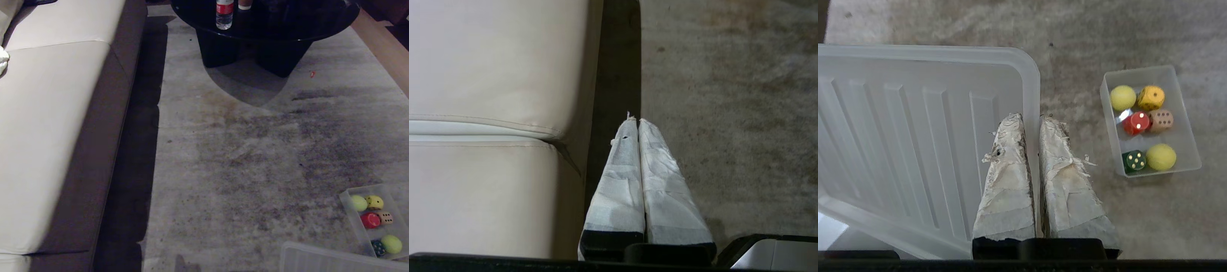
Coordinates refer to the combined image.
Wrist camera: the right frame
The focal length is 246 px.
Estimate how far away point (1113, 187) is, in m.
0.639
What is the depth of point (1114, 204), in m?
0.629
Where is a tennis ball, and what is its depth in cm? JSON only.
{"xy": [1123, 98], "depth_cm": 62.4}
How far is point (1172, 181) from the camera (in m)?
0.635
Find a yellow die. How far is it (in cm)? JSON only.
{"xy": [1150, 98], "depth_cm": 62.5}
